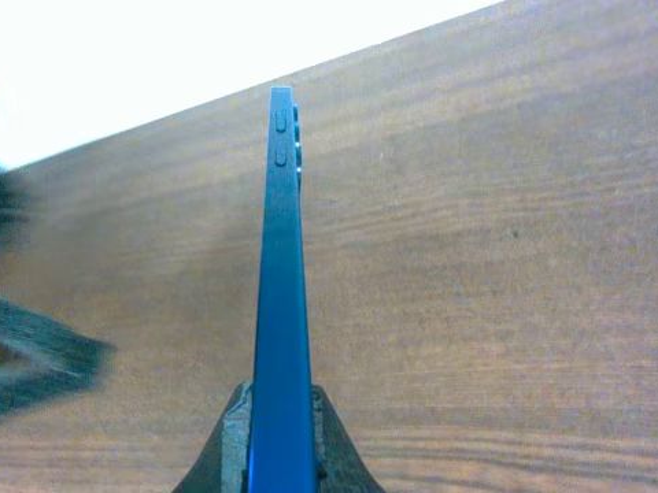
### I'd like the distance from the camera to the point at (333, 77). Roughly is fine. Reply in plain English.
The point at (333, 77) has a depth from the camera of 47 cm.

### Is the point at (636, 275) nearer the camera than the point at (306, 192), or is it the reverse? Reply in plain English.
Measured from the camera, the closer of the point at (636, 275) and the point at (306, 192) is the point at (636, 275).

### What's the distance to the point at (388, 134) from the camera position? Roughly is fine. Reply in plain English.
The camera is separated from the point at (388, 134) by 38 cm.

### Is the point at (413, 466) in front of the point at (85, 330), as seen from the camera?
Yes.

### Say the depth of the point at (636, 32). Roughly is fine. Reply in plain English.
Measured from the camera, the point at (636, 32) is 35 cm away.

